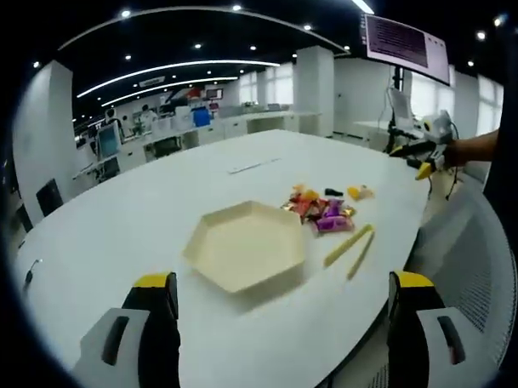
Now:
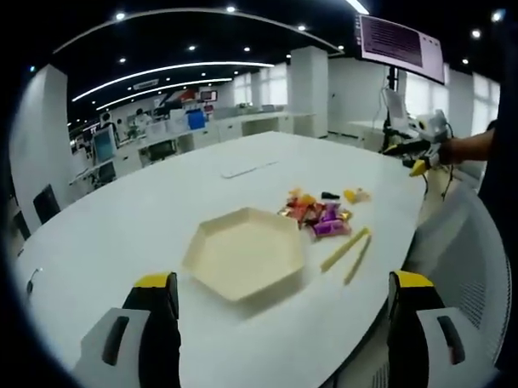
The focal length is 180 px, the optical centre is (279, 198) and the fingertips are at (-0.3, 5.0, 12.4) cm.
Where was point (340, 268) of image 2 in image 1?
[343, 264]
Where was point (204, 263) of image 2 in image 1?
[205, 254]
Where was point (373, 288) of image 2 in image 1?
[376, 283]
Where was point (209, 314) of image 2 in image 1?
[209, 306]
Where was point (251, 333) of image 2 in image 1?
[251, 326]
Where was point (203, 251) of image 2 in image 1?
[205, 243]
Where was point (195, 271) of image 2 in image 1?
[196, 262]
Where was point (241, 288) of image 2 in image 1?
[242, 280]
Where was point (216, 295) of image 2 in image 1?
[216, 287]
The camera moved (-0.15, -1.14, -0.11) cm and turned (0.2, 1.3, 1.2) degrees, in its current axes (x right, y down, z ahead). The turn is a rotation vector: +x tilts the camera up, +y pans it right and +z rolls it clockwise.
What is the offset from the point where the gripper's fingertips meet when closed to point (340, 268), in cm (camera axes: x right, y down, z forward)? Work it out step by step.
Match in image 1: (343, 264)
Lens distortion: small
Corrected for the turn = (343, 264) rotated by (-0.2, -1.3, -1.2) degrees = (340, 263)
Parallax in y = 263 - 268 = -5 px, too small to triangulate
Depth ≈ 27.9 cm
Right of the camera ≈ 10.5 cm
Down from the camera ≈ 12.1 cm
From the fingertips = (right, down, depth) - fingertips = (10.5, 12.1, 27.9) - (-0.3, 5.0, 12.4) = (10.8, 7.1, 15.5) cm
Between the fingers? no
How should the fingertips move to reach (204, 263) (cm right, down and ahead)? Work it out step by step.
Match in image 1: (205, 254)
Lens distortion: too large to triangulate
Depth ≈ 28.8 cm
Right of the camera ≈ -13.5 cm
Down from the camera ≈ 11.7 cm
From the fingertips = (right, down, depth) - fingertips = (-13.5, 11.7, 28.8) - (-0.3, 5.0, 12.4) = (-13.2, 6.7, 16.4) cm
Between the fingers? no
